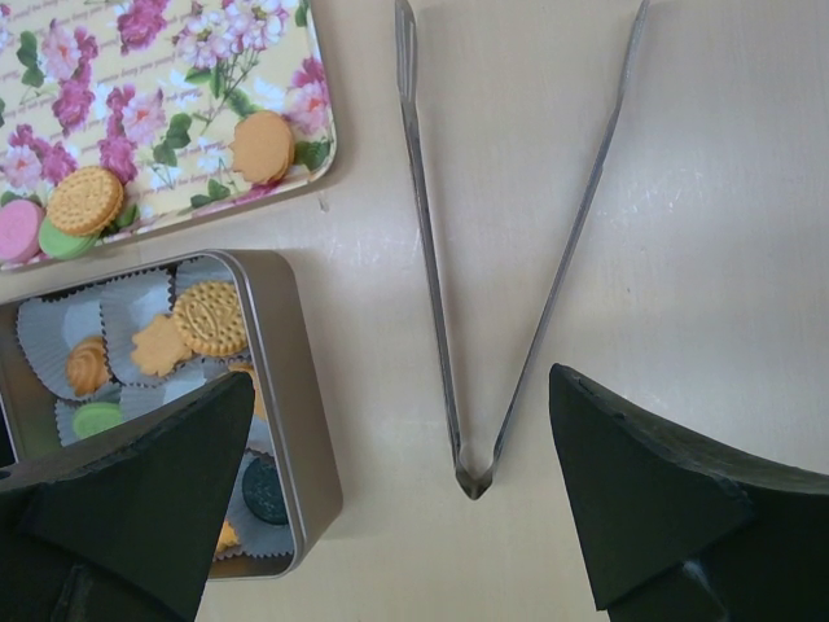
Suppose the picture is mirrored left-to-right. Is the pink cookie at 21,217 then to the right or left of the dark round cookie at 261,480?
Right
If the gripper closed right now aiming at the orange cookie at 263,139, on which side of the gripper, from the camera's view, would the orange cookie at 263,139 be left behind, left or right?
Left
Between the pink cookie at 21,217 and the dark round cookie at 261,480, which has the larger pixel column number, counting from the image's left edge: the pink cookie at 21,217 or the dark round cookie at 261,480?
The dark round cookie
